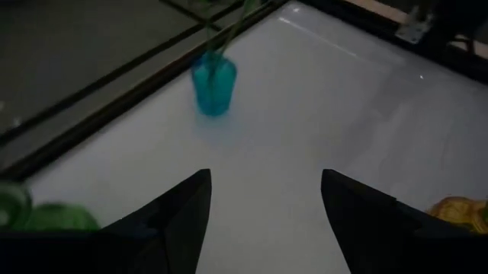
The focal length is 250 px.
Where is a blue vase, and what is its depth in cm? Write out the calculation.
Location: (214, 71)
Endpoints: (192, 79), (232, 89)
Apparent size = sqrt((232 - 192)**2 + (89 - 79)**2) = 41 px
Physical size ~ 6.3 cm
Depth = focal length * physical size / apparent size = 250 * 6.3 / 41 = 38.4 cm
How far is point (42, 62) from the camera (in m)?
1.652
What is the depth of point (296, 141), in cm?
40.6
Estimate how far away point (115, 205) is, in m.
0.320
